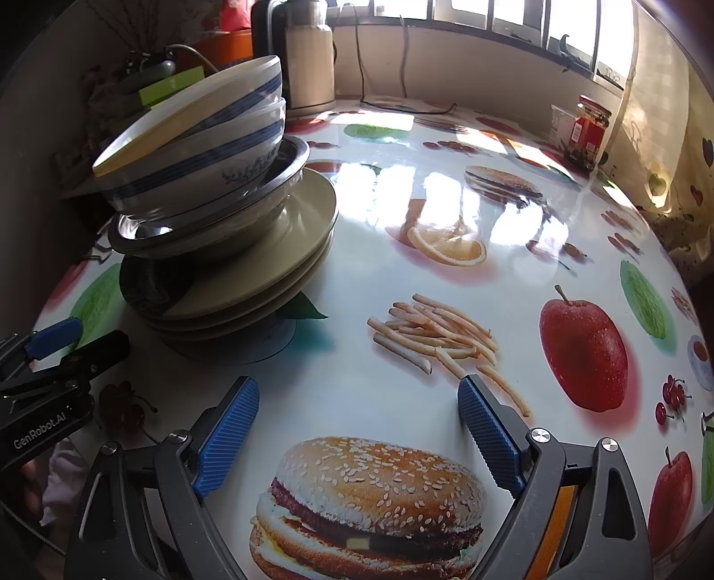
true distance the table at (402, 370) to the spot at (179, 308):
0.11 metres
the spot at (362, 212) camera depth:
0.19 metres
less depth (the table at (402, 370) vs the spot at (300, 515)):
the spot at (300, 515)
the spot at (161, 349) range from camera:
0.13 metres
the spot at (179, 308) camera distance:
0.11 metres
the spot at (251, 345) depth from viewpoint:
0.13 metres
